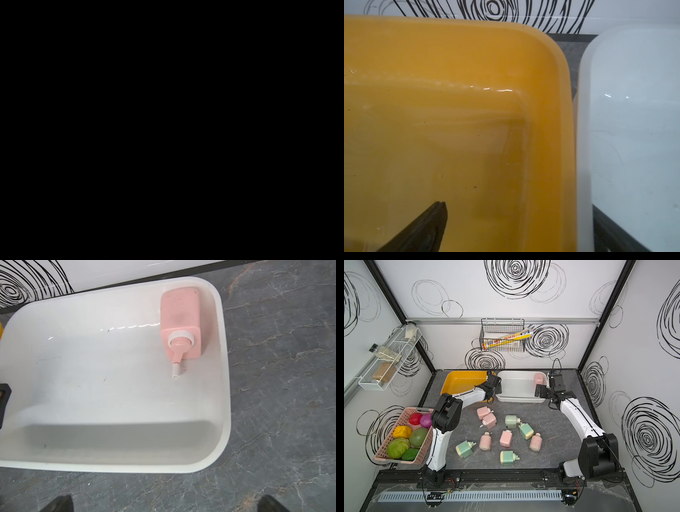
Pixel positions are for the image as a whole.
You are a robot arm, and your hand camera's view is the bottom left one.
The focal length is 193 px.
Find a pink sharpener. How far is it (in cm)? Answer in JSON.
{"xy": [180, 325], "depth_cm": 24.2}
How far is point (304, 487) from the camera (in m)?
0.235
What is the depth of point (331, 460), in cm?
23.7
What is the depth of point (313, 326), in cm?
29.1
